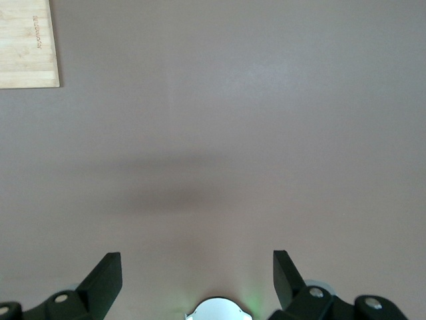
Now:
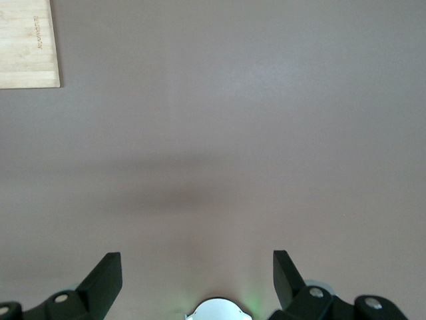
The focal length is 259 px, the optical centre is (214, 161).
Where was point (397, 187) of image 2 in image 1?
[397, 186]
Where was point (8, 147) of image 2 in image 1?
[8, 146]
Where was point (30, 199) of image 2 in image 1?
[30, 199]
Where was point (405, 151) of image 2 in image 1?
[405, 150]
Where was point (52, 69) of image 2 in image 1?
[52, 68]
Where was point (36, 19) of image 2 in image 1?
[35, 19]
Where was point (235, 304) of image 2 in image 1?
[235, 303]
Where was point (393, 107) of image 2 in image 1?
[392, 106]
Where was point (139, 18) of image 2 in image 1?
[138, 17]
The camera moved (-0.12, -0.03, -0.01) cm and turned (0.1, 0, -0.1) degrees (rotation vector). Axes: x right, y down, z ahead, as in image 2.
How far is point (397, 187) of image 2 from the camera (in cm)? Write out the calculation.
Same point in image 1: (397, 186)
Lens distortion: small
Without the rotation = (397, 186) rotated by (-0.1, 0, 0.1) degrees = (397, 187)
Shift in x = 397 - 397 = 0 px, too small to triangulate
Depth: about 63.8 cm
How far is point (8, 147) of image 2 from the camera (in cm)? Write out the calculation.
Same point in image 1: (8, 146)
Lens distortion: small
Without the rotation = (8, 146) rotated by (-0.1, 0, 0.1) degrees = (8, 146)
Shift in y = 146 - 147 = -1 px, too small to triangulate
Depth: about 65.4 cm
